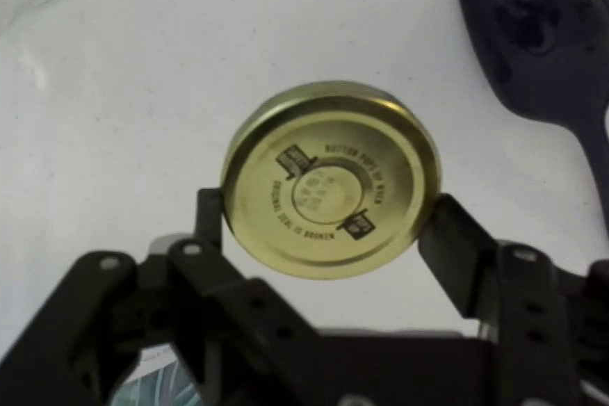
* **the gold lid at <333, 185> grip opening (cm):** 6
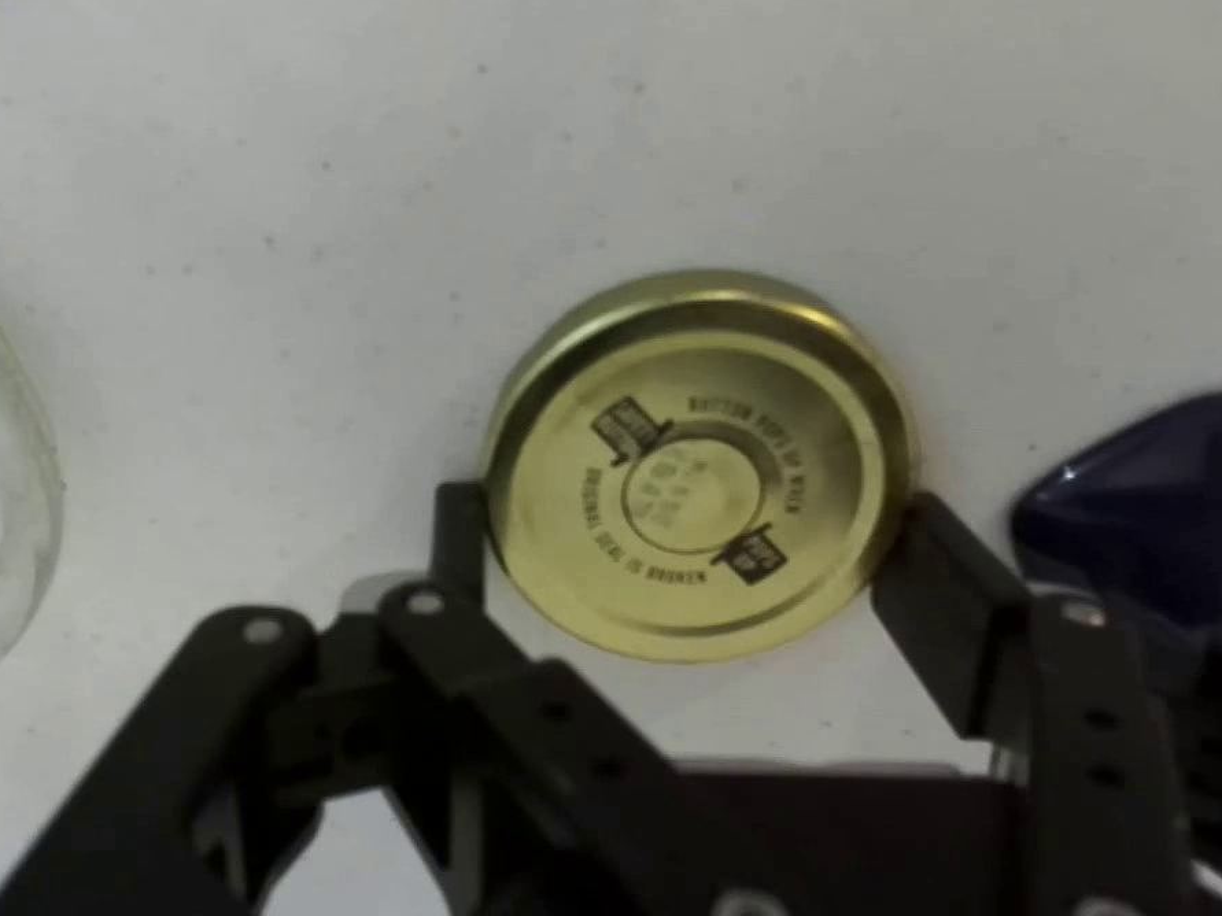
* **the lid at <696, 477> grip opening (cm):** 6
